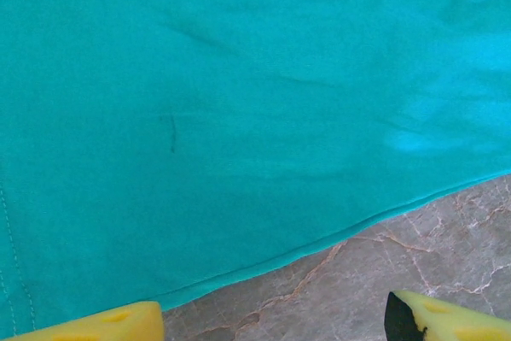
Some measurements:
[INFO] the shirt seen at (257, 107) depth (from camera): 149mm
[INFO] shift to point the fingers at the shirt seen at (257, 107): Left 8mm, up 38mm
